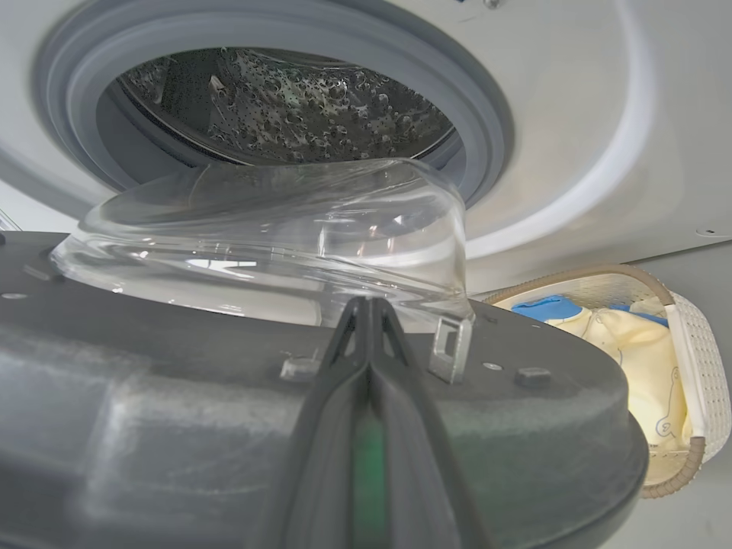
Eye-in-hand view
I need to know: is the washing machine at (591,113) nearer the camera than the surface at (688,191) is?
A: No B: Yes

B

In this picture, how far from the camera is the surface at (537,71)?
A: 337 millimeters B: 629 millimeters C: 181 millimeters

C

Distance of the washing machine at (591,113) relative to the surface at (688,191)?
A: 232 millimeters B: 339 millimeters C: 159 millimeters D: 109 millimeters

D

Depth reading at the surface at (698,24)?
A: 129 millimeters B: 50 millimeters C: 80 millimeters D: 31 millimeters

A

Tell me the distance between the camera and the surface at (472,26).
A: 159 millimeters B: 88 millimeters

A

